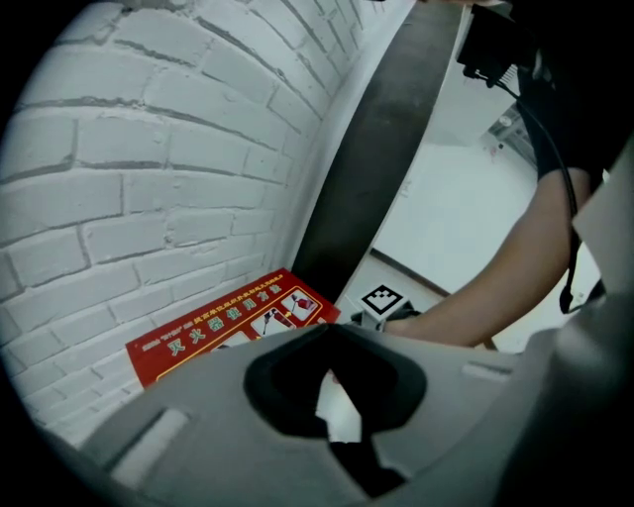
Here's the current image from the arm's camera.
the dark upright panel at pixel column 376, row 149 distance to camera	0.332 meters
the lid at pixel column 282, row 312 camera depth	lid not visible
